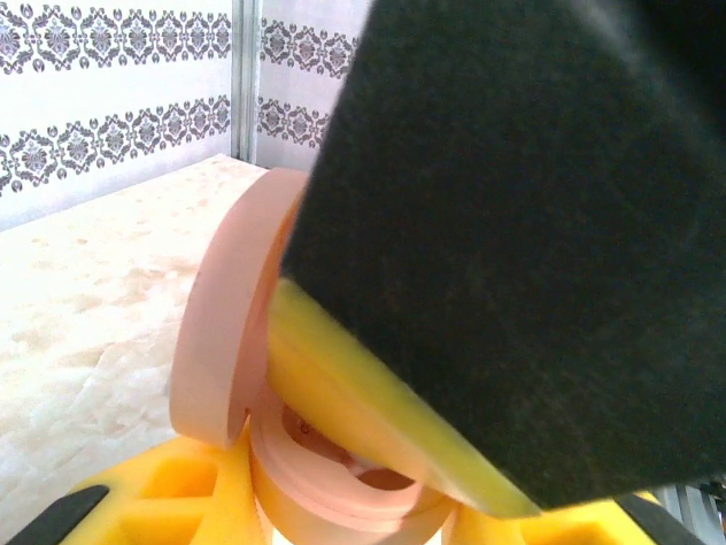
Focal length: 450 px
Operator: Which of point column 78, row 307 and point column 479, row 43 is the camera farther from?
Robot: point column 78, row 307
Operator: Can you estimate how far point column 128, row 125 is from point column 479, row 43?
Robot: 0.750 m
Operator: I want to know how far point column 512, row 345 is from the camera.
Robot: 0.039 m
